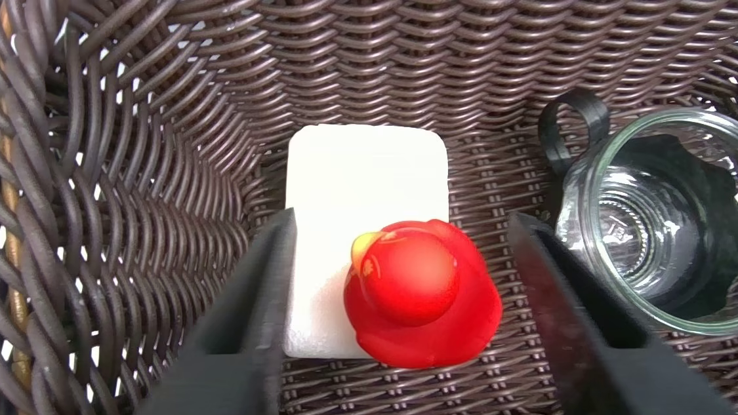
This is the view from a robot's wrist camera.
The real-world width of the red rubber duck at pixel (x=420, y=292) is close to 2 inches.
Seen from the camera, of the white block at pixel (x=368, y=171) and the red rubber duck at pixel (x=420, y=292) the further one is the white block.
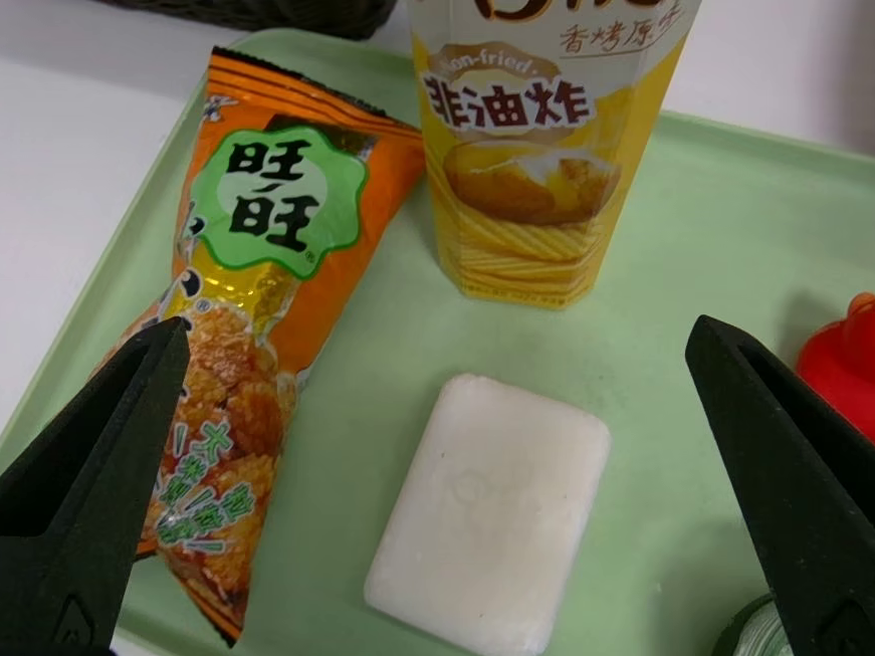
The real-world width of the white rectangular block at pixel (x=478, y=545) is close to 2 inches.
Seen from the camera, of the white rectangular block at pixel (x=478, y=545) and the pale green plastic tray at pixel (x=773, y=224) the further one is the pale green plastic tray.
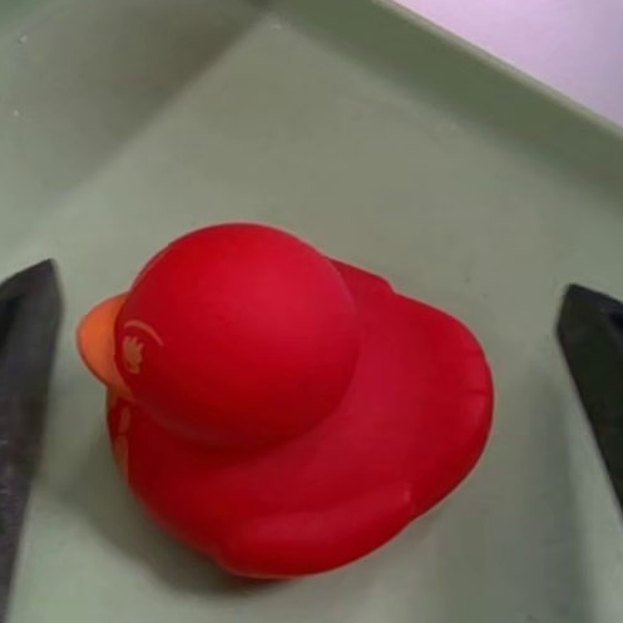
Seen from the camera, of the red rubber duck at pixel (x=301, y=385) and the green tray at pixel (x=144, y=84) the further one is the green tray.
